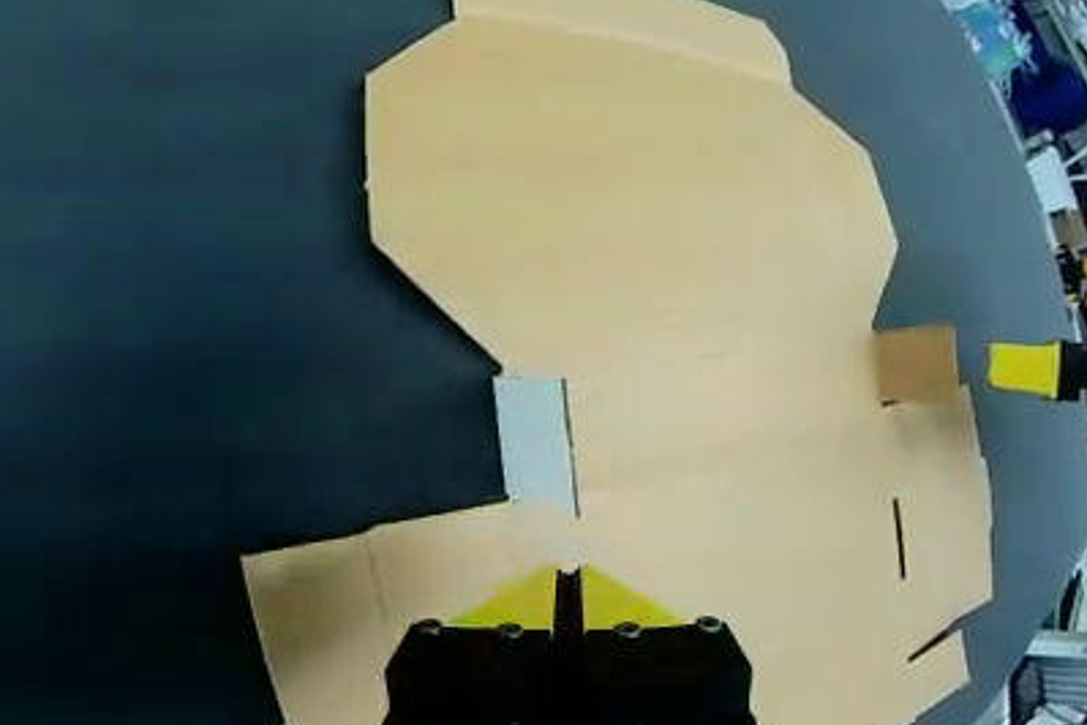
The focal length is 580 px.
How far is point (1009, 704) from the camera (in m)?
1.103
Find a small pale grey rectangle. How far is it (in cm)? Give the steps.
Pixel: (532, 442)
Endpoints: (528, 379), (541, 501)
Size in the image = sqrt((541 - 528)**2 + (501 - 379)**2) = 123 px
Physical size ~ 3.7 cm
Distance from the camera = focal length * physical size / size in the image = 580 * 3.7 / 123 = 17.4 cm
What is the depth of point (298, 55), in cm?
16.3
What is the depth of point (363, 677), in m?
0.134
